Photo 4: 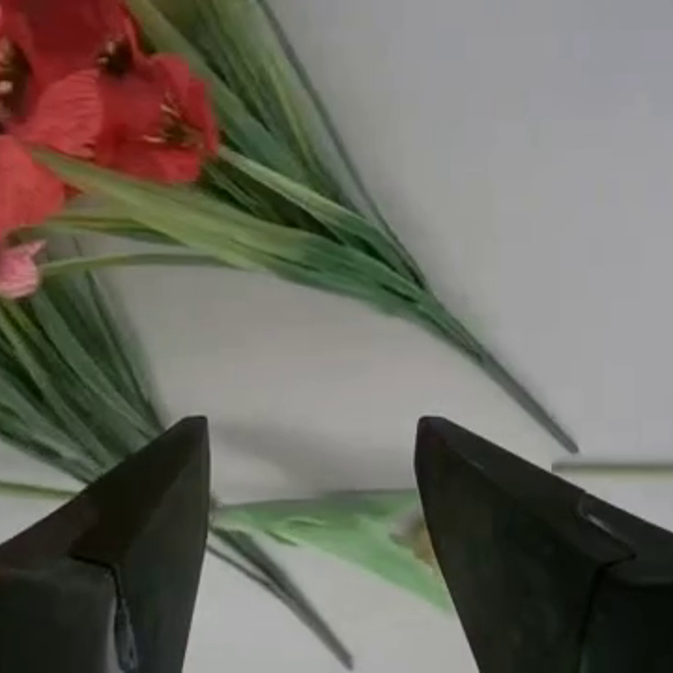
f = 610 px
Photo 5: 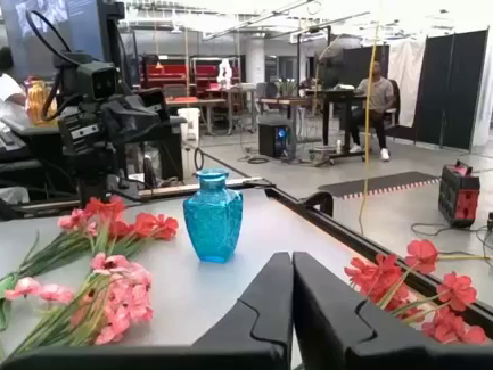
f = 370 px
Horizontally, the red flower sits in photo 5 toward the right.
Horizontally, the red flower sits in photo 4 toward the left.
